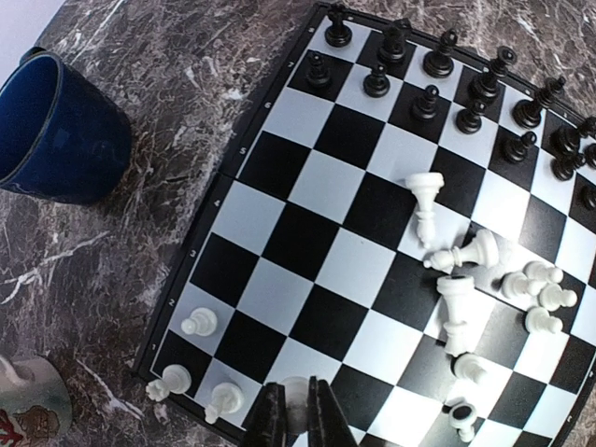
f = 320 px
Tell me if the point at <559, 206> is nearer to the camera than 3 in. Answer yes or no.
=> No
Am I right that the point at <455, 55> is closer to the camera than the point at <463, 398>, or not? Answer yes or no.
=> No
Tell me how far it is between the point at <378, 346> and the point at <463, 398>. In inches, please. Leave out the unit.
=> 2.4
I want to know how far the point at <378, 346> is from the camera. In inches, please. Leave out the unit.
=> 6.0
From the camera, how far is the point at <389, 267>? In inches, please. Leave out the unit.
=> 6.2
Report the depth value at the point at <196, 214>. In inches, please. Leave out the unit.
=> 7.0
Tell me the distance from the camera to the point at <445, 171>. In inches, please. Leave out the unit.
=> 6.3
